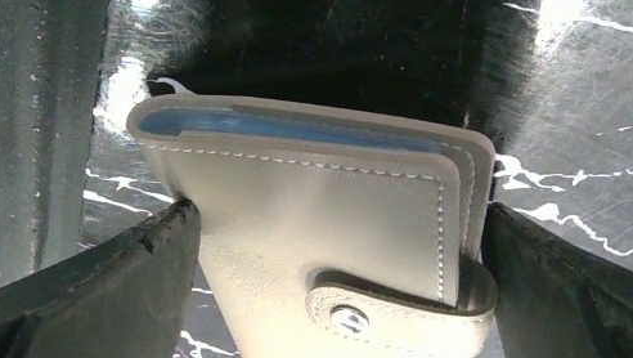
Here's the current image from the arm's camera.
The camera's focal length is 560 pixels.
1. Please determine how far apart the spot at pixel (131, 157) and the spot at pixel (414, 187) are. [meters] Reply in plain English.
The actual distance between the spot at pixel (131, 157) and the spot at pixel (414, 187) is close to 0.078 m.
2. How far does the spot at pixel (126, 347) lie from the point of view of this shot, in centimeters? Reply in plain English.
The spot at pixel (126, 347) appears at a camera distance of 10.4 cm.
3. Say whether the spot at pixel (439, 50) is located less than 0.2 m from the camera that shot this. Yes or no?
Yes.
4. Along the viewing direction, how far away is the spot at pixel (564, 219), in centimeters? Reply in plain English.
The spot at pixel (564, 219) is at a depth of 15.3 cm.
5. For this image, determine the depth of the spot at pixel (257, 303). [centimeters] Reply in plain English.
The range from the camera to the spot at pixel (257, 303) is 15.9 cm.
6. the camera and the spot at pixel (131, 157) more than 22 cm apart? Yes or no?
No.
